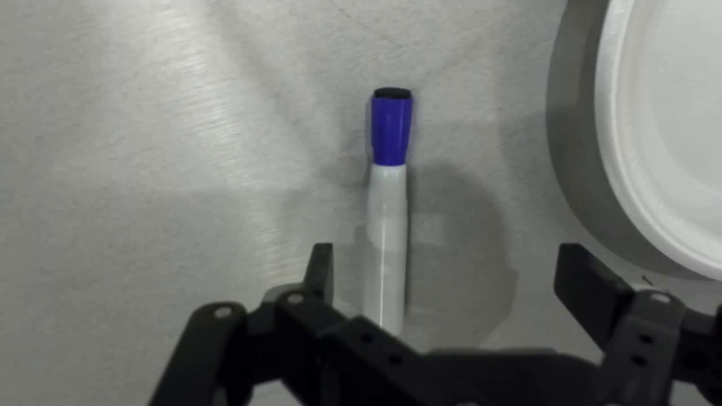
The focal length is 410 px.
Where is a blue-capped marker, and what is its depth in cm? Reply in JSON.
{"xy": [392, 102], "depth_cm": 17.2}
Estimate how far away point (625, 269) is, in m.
0.229
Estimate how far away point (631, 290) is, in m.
0.123
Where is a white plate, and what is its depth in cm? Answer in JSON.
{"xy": [657, 97], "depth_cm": 18.7}
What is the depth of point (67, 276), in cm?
22.0
